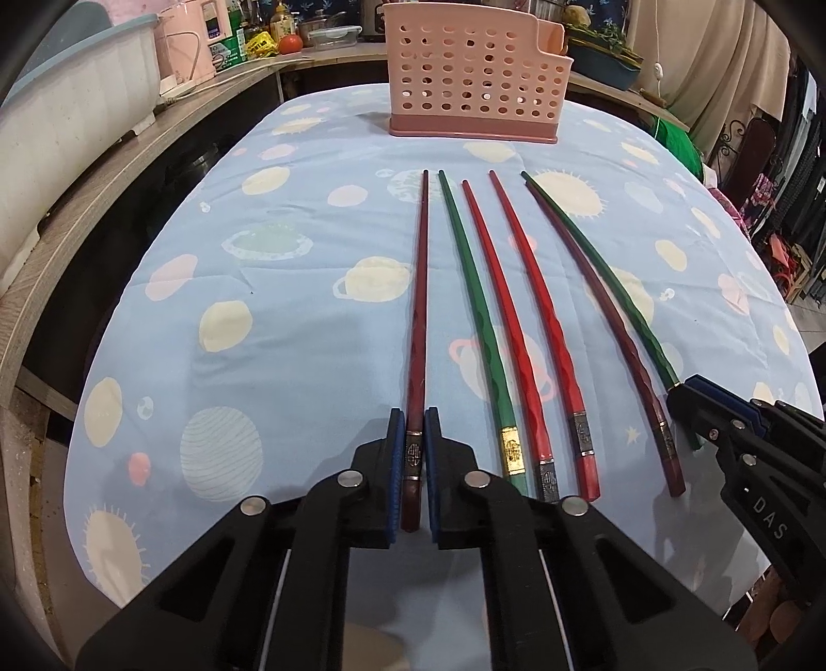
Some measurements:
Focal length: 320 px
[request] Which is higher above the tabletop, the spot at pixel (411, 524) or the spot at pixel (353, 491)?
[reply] The spot at pixel (353, 491).
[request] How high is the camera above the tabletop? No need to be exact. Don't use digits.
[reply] One hundred twenty-nine millimetres.
